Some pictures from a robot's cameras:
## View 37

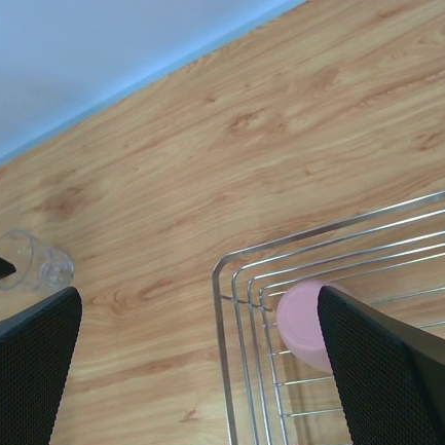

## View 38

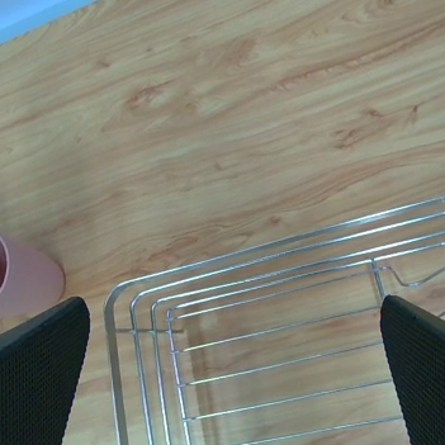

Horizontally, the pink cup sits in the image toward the left.
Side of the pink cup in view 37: right.
